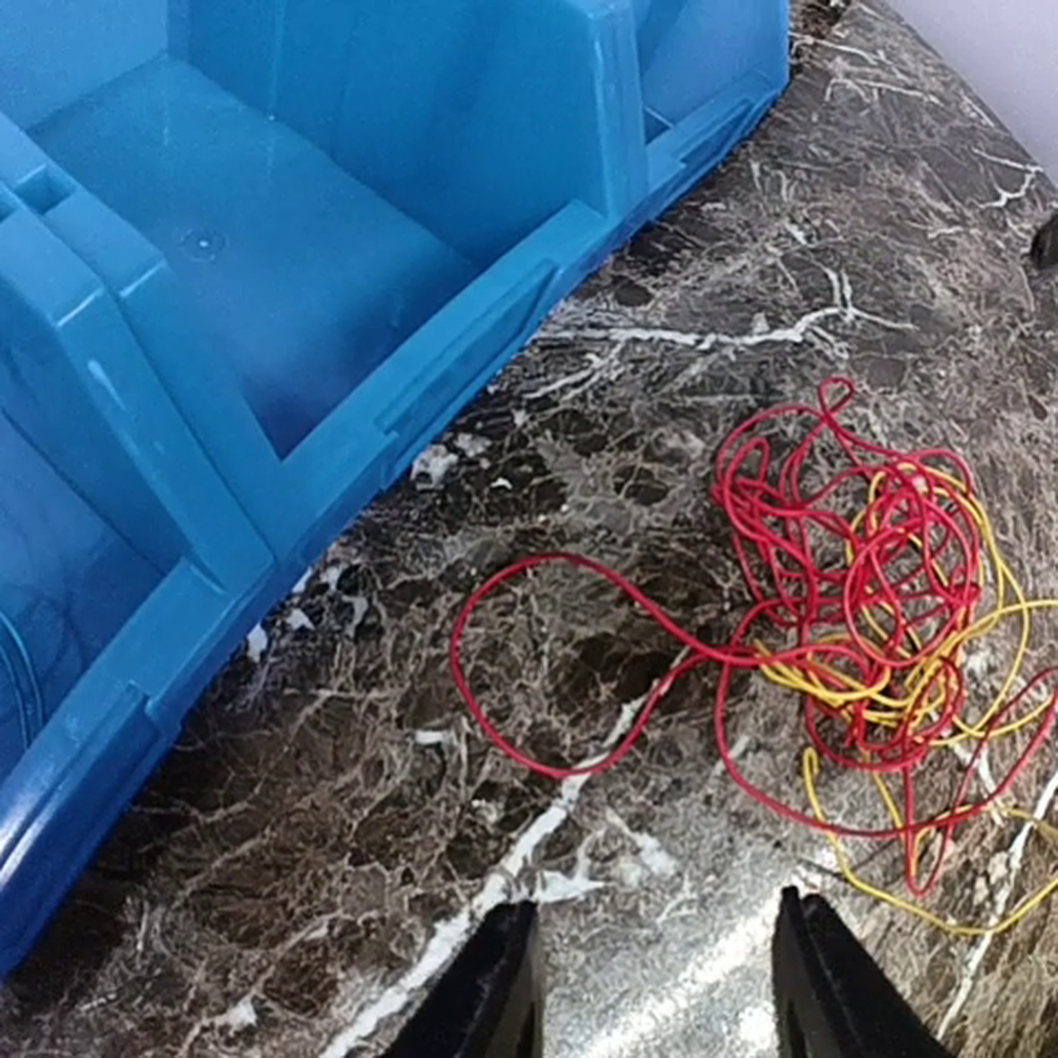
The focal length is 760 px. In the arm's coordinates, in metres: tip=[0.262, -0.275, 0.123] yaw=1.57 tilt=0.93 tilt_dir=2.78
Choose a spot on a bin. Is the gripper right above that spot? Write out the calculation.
Bin: pixel (554, 133)
Where the gripper would land: (480, 893)
Gap right in the image ≈ -0.014 m, after correcting for the viewing angle (in raw pixels, the point is right of the landing spot)
Gap up in the image ≈ 0.200 m
Image right, in the arm's axes = (cos(yaw), sin(yaw)) = (cos(1.57), sin(1.57)) = (0.001, 1.000)
Image up, in the arm's axes = (-sin(yaw), cos(yaw)) = (-1.000, 0.001)
Move = gap right × image right + gap up × image up = -0.014 × (0.001, 1.000) + 0.200 × (-1.000, 0.001) = (-0.200, -0.014) m
Target = tip + move = (0.262, -0.275) + (-0.200, -0.014) = (0.062, -0.289) m
Length of the move = √((-0.200)² + (-0.014)²) = 0.200 m
Lined up (within 0.02 m)? 0.200 ≥ 0.02, so no
